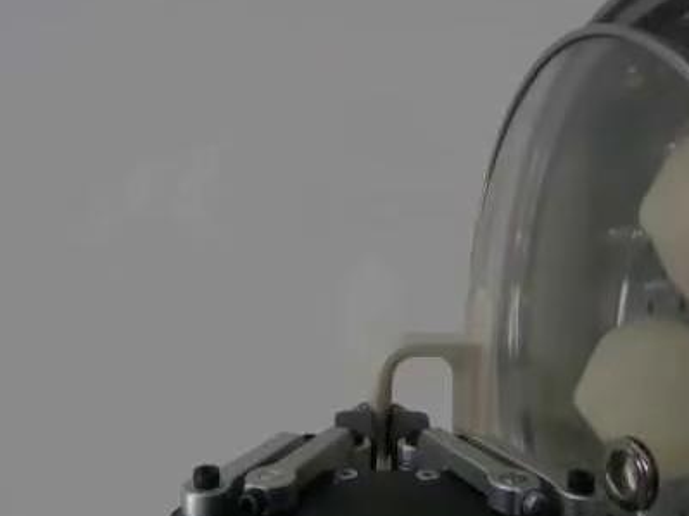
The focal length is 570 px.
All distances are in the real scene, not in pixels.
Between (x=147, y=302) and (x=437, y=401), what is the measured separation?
0.974 feet

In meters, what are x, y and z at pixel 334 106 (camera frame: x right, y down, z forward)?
(-0.011, -0.151, 0.575)

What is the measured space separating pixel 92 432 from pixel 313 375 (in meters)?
0.220

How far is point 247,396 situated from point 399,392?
14.8cm

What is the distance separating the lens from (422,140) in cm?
57.6

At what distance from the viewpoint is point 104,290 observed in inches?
21.54

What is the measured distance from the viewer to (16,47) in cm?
55.8

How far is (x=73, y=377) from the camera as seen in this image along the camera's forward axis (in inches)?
21.33

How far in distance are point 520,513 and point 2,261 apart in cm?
55.3

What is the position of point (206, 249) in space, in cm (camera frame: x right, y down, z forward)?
(-13.5, -0.8, 55.5)

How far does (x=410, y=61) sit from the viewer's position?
584 millimetres

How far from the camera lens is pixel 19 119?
55.4 centimetres

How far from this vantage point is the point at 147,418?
54.0 cm

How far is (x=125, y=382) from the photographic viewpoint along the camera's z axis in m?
0.542

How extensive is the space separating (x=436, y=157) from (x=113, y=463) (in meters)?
0.435

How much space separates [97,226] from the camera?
0.552 metres

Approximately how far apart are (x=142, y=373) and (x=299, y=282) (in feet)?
0.575

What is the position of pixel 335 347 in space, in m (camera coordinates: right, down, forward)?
(-0.009, 0.088, 0.551)
